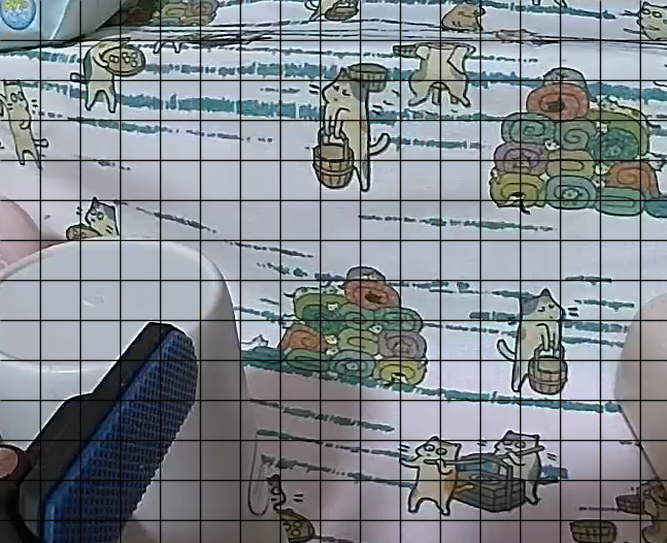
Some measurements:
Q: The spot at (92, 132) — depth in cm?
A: 31.0 centimeters.
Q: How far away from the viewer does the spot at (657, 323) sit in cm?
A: 22.3 centimeters.
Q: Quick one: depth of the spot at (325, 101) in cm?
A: 27.1 centimeters.
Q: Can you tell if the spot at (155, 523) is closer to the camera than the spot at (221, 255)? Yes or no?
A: Yes.
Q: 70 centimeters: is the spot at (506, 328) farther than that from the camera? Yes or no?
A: No.
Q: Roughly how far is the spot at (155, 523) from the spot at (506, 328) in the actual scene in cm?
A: 19.4 centimeters.
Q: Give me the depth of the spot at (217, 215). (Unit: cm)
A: 30.8 centimeters.
